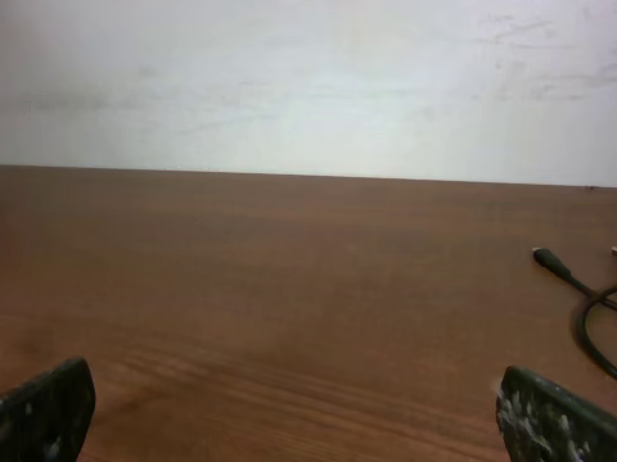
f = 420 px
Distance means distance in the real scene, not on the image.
How much distance lies between the spot at (183, 291) and the spot at (348, 316), point to point?
17.3 cm.
between the spot at (250, 241) and the spot at (46, 77) which is further from camera
The spot at (46, 77).
Say the depth of the spot at (348, 316).
37.1 cm.
